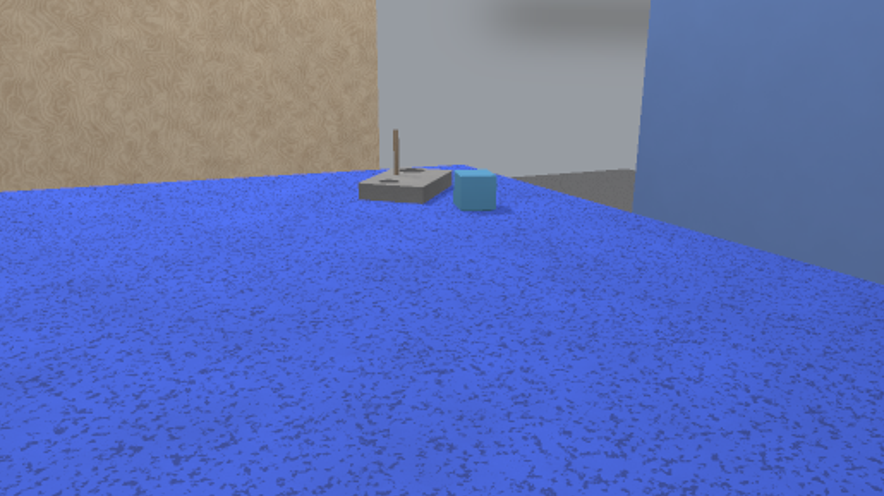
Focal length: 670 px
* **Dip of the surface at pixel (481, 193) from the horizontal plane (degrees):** 90
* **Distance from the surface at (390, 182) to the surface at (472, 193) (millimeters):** 113
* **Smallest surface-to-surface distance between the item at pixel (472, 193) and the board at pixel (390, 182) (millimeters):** 30
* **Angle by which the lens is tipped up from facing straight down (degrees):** 75
